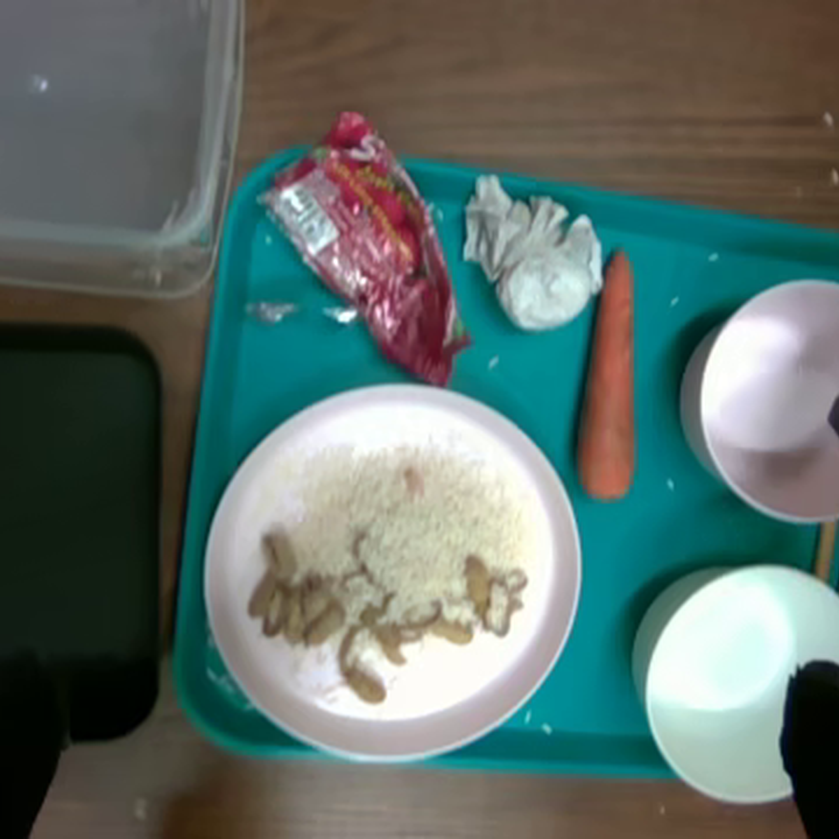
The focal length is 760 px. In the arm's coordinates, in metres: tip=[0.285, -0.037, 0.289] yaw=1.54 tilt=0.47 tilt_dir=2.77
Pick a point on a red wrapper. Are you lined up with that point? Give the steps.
Red wrapper: at (343, 201)
Where the gripper would land: (327, 480)
Gap right in the picture ≈ 0.007 m
Gap up in the picture ≈ 0.136 m
Picture right, in the arm's axes = (cos(yaw), sin(yaw)) = (cos(1.54), sin(1.54)) = (0.031, 1.000)
Picture up, in the arm's axes = (-sin(yaw), cos(yaw)) = (-1.000, 0.031)
Move = gap right * picture right + gap up * picture up = 0.007 * (0.031, 1.000) + 0.136 * (-1.000, 0.031) = (-0.136, 0.011) m
New position = tip + move = (0.285, -0.037) + (-0.136, 0.011) = (0.149, -0.026) m
Distance to move = sqrt((-0.136)^2 + 0.011^2) = 0.136 m
Lined up (within 0.02 m)? 0.136 >= 0.02, so no
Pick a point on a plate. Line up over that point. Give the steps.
Plate: at (462, 686)
Where the gripper would land: (327, 480)
Gap right in the picture ≈ 0.070 m
Gap up in the picture ≈ -0.108 m
Picture right, in the arm's axes = (cos(yaw), sin(yaw)) = (cos(1.54), sin(1.54)) = (0.031, 1.000)
Picture up, in the arm's axes = (-sin(yaw), cos(yaw)) = (-1.000, 0.031)
Move = gap right * picture right + gap up * picture up = 0.070 * (0.031, 1.000) + (-0.108) * (-1.000, 0.031) = (0.110, 0.067) m
New position = tip + move = (0.285, -0.037) + (0.110, 0.067) = (0.395, 0.030) m
Distance to move = sqrt(0.110^2 + 0.067^2) = 0.129 m
Lined up before moving (within 0.02 m)? 0.129 >= 0.02, so no
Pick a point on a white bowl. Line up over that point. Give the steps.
White bowl: at (746, 621)
Where the gripper would land: (327, 480)
Gap right in the picture ≈ 0.219 m
Gap up in the picture ≈ -0.074 m
Picture right, in the arm's axes = (cos(yaw), sin(yaw)) = (cos(1.54), sin(1.54)) = (0.031, 1.000)
Picture up, in the arm's axes = (-sin(yaw), cos(yaw)) = (-1.000, 0.031)
Move = gap right * picture right + gap up * picture up = 0.219 * (0.031, 1.000) + (-0.074) * (-1.000, 0.031) = (0.081, 0.217) m
New position = tip + move = (0.285, -0.037) + (0.081, 0.217) = (0.366, 0.180) m
Distance to move = sqrt(0.081^2 + 0.217^2) = 0.232 m
Lined up before moving (within 0.02 m)? 0.232 >= 0.02, so no
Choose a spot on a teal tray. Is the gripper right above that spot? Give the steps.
Teal tray: at (707, 255)
Where the gripper would land: (327, 480)
Gap right in the picture ≈ 0.206 m
Gap up in the picture ≈ 0.121 m
Picture right, in the arm's axes = (cos(yaw), sin(yaw)) = (cos(1.54), sin(1.54)) = (0.031, 1.000)
Picture up, in the arm's axes = (-sin(yaw), cos(yaw)) = (-1.000, 0.031)
Move = gap right * picture right + gap up * picture up = 0.206 * (0.031, 1.000) + 0.121 * (-1.000, 0.031) = (-0.115, 0.210) m
New position = tip + move = (0.285, -0.037) + (-0.115, 0.210) = (0.170, 0.173) m
Distance to move = sqrt((-0.115)^2 + 0.210^2) = 0.239 m
Lined up (within 0.02 m)? 0.239 >= 0.02, so no
